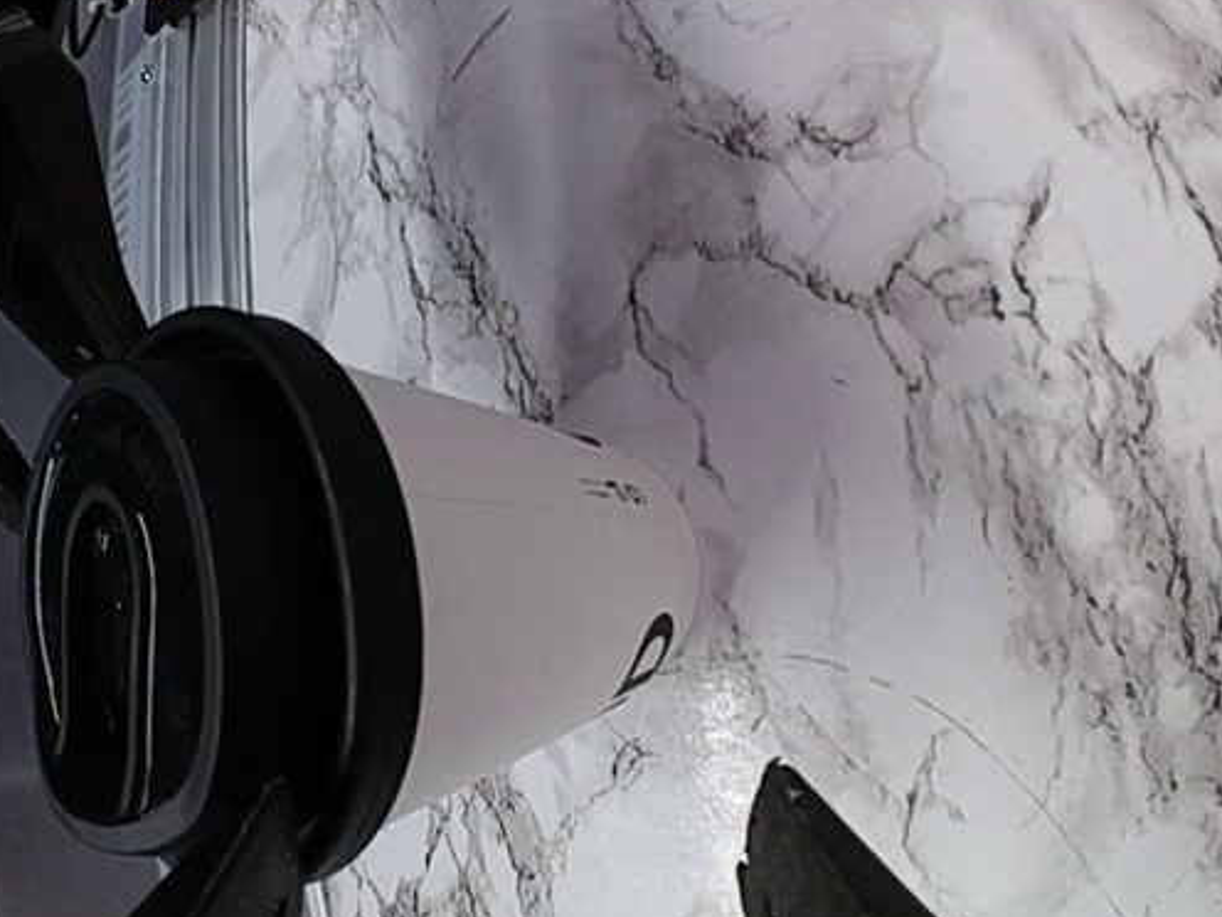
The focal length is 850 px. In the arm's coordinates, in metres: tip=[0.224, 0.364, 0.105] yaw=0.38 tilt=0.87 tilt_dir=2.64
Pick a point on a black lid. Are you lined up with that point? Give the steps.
Black lid: pixel (225, 578)
Spot straight below the gripper: (788, 695)
Gap right in the image: about -0.018 m
Gap up in the image: about 0.031 m
Image right, in the arm's axes = (cos(yaw), sin(yaw)) = (cos(0.38), sin(0.38)) = (0.929, 0.371)
Image up, in the arm's axes = (-sin(yaw), cos(yaw)) = (-0.371, 0.929)
Move = gap right * image right + gap up * image up = -0.018 * (0.929, 0.371) + 0.031 * (-0.371, 0.929) = (-0.028, 0.022) m
New position = tip + move = (0.224, 0.364) + (-0.028, 0.022) = (0.196, 0.386) m
Distance to move = sqrt((-0.028)^2 + 0.022^2) = 0.036 m
Lined up (within 0.02 m)? 0.036 >= 0.02, so no
